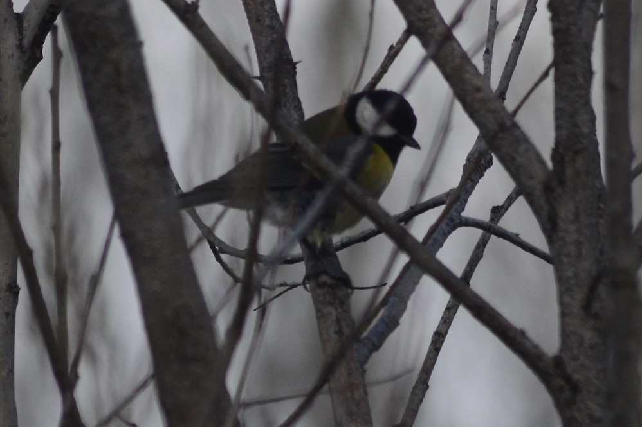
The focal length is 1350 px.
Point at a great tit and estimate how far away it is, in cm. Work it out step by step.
Position in the image: (297, 178)
Endpoints: (181, 208), (415, 120)
Apparent size = sqrt((415 - 181)^2 + (208 - 120)^2) = 250 px
Real size: about 13.0 cm
Depth = focal length * real size / apparent size = 1350 * 13.0 / 250 = 70.2 cm
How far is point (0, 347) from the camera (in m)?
0.436
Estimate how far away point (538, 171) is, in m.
0.384
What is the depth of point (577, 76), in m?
0.382
